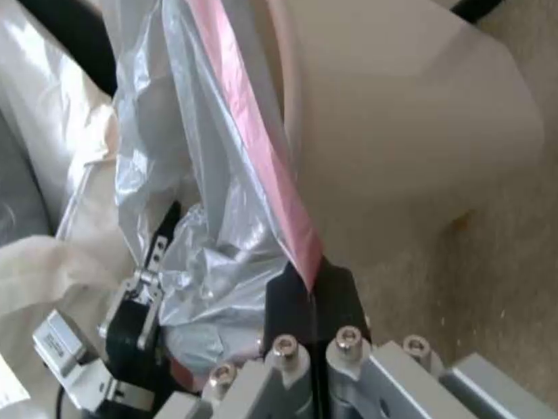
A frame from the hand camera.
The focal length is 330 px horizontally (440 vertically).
depth of the spot at (43, 141)
Report lengths in metres. Answer in JSON.
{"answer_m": 0.695}
Measure how far the spot at (126, 348) and the spot at (537, 380) are from each other. Report lengths in metres. Answer in JSON.
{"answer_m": 0.476}
how far apart the spot at (490, 313) and the spot at (96, 63)
Report lengths in metres. Answer in JSON.
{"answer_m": 0.869}
The spot at (490, 313) vs the spot at (107, 237): is the first one nearer the camera? Answer in JSON.
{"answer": true}
